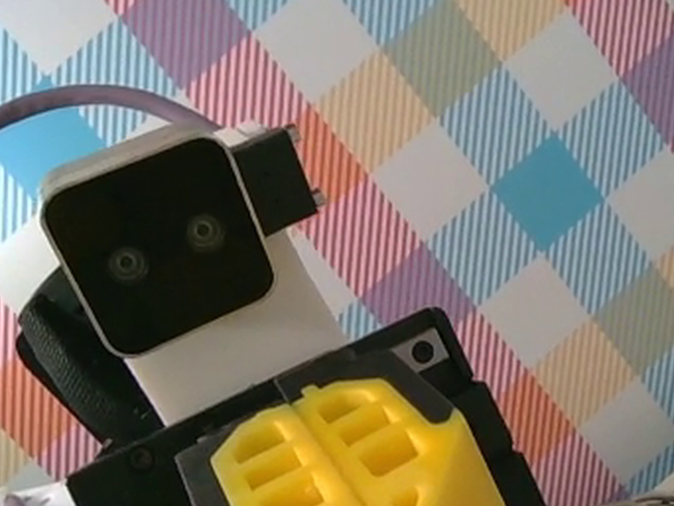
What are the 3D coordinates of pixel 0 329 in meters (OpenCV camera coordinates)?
(-0.324, 0.076, 0.771)

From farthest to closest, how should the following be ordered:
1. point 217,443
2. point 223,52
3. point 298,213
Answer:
point 223,52, point 298,213, point 217,443

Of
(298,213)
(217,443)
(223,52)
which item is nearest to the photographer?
(217,443)

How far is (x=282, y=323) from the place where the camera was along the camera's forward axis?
18.9 centimetres

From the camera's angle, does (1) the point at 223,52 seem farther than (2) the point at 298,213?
Yes

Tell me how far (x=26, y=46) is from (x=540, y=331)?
0.573 meters

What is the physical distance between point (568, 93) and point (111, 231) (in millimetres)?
697

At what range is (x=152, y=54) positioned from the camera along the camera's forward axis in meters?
0.766

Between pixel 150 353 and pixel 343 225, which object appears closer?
pixel 150 353

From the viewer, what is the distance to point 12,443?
777 millimetres

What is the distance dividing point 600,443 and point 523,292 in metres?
0.190

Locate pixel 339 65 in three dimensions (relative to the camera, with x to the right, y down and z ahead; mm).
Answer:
(4, -181, 775)

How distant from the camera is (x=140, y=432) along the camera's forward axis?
25.7 centimetres

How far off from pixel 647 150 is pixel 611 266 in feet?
0.414

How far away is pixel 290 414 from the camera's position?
6.21 inches

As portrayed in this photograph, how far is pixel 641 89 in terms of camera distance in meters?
0.790

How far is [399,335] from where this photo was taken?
204 millimetres

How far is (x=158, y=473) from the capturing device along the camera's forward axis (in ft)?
0.582

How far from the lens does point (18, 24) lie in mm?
759

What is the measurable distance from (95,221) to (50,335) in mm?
96

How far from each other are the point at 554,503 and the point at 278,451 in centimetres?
74.6

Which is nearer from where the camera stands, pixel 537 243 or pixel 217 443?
pixel 217 443

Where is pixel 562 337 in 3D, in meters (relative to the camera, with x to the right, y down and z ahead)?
(0.239, 0.090, 0.799)
